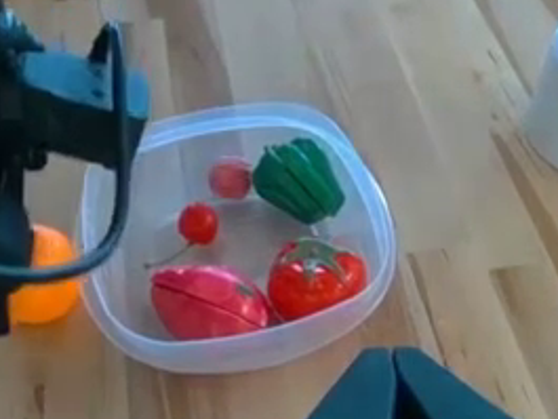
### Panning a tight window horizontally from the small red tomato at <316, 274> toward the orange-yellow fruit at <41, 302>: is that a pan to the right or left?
left

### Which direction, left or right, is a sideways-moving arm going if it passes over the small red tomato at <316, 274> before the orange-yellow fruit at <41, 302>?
left

